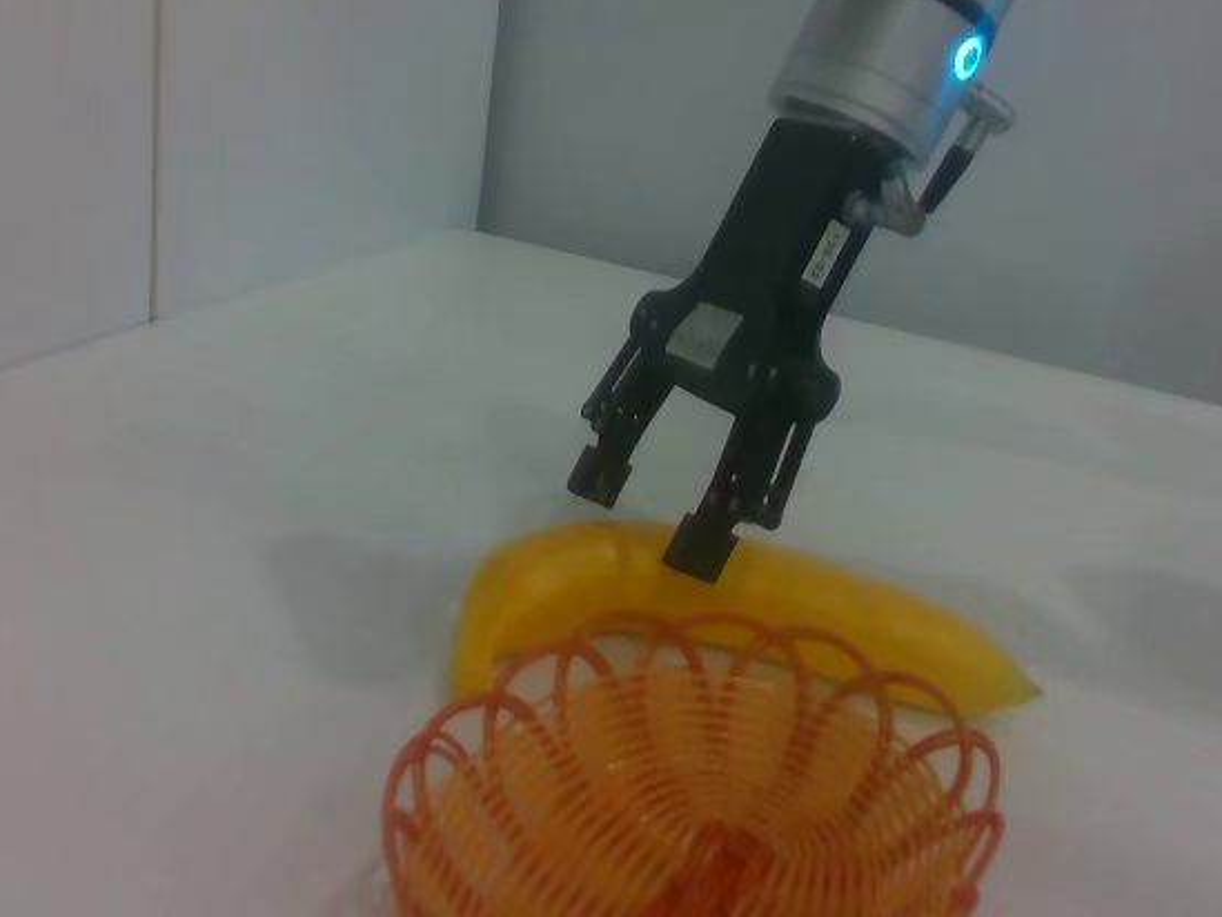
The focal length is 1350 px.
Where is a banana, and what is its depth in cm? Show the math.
Location: (849, 628)
Edges: (461, 606), (969, 624)
Apparent span = sqrt((969 - 461)^2 + (624 - 606)^2) = 508 px
Actual span: about 17.6 cm
Depth = focal length * actual span / apparent span = 1350 * 17.6 / 508 = 46.8 cm
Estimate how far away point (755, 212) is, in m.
0.45
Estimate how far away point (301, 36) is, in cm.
80.0
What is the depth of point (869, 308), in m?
1.01
